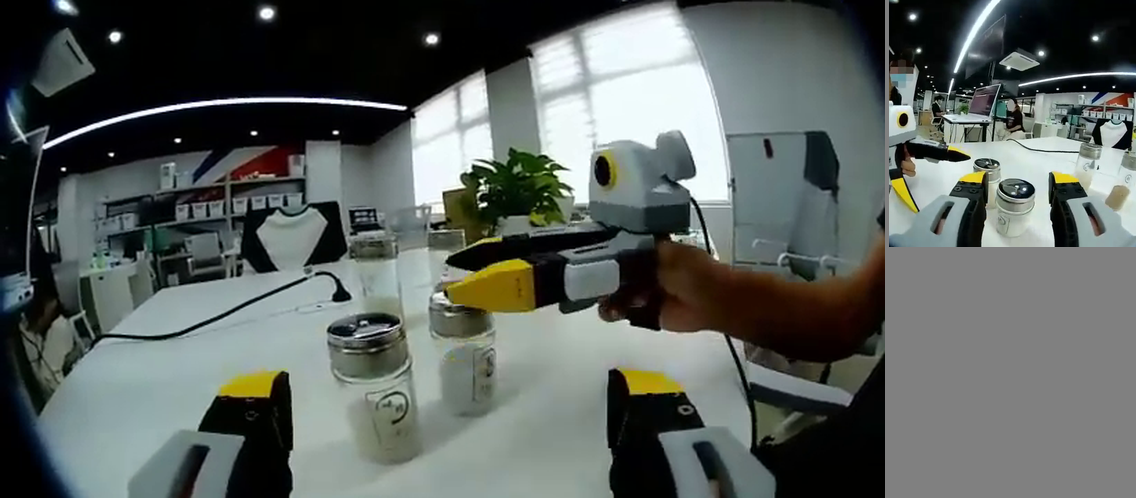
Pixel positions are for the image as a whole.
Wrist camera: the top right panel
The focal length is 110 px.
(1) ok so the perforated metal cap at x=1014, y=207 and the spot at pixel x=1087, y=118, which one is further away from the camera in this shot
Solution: spot at pixel x=1087, y=118
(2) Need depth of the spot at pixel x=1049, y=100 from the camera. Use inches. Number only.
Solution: 221.5
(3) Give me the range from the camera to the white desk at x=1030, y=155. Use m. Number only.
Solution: 0.486
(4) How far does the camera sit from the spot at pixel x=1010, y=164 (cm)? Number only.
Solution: 37.3
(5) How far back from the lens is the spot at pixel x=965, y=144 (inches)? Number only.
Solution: 20.6
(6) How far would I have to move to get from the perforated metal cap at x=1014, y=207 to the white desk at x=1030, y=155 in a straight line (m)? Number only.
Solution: 0.405
